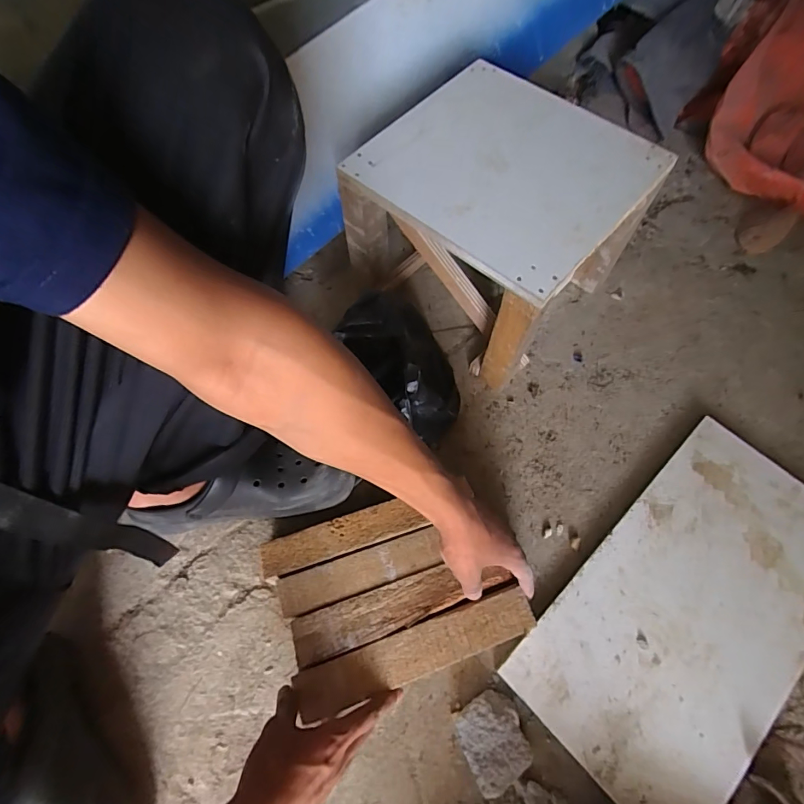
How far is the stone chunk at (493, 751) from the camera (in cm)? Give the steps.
Opposite edges: (474, 698), (513, 785)
Physical size ~ 9.6 cm
Apparent size = sqrt((513 - 474)**2 + (785 - 698)**2) = 95 px
Focal length ~ 430 px
Distance from the camera = focal length * physical size / apparent size = 430 * 9.6 / 95 = 43.5 cm
